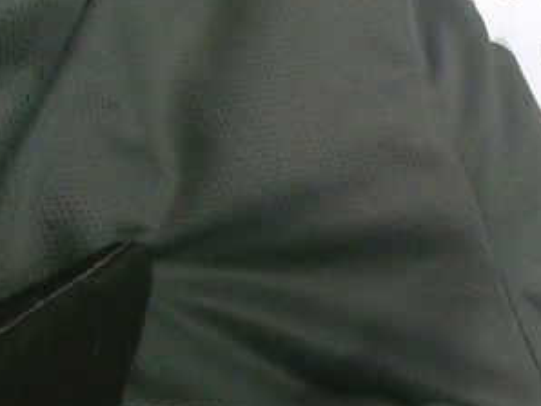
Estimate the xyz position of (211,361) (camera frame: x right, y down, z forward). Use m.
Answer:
(-0.012, 0.034, 0.159)

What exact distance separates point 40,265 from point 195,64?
0.167 feet

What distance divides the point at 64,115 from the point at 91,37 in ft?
0.056

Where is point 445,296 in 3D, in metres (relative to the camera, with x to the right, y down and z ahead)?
(0.042, 0.023, 0.170)

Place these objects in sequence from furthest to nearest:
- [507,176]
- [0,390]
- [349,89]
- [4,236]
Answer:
[507,176]
[349,89]
[4,236]
[0,390]

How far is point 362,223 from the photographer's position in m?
0.163

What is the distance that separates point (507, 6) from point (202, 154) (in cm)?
12.1

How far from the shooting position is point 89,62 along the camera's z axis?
0.147 metres

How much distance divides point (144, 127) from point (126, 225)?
21mm

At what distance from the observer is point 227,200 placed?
0.153 meters

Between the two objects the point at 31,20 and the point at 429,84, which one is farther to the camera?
the point at 429,84

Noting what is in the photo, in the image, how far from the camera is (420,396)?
0.171 metres

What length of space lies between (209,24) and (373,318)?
0.252 ft

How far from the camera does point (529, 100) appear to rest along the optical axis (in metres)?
0.196

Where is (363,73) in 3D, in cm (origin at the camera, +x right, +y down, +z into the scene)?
(2.1, -3.0, 16.0)

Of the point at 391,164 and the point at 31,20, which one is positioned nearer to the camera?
the point at 31,20

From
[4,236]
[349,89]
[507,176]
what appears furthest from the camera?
[507,176]

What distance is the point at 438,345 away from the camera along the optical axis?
0.170m

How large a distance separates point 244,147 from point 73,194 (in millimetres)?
35

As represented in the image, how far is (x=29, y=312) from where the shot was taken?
110mm

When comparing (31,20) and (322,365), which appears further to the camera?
(322,365)

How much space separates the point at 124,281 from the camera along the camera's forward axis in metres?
0.141

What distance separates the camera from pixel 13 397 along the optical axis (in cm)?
10.4
